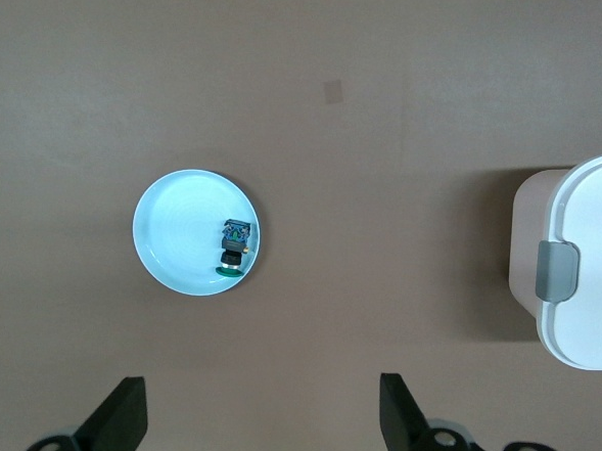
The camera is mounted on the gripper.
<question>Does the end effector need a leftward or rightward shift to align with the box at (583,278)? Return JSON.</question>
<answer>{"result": "right"}</answer>
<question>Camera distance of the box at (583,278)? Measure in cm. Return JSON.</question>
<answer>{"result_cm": 41.1}</answer>
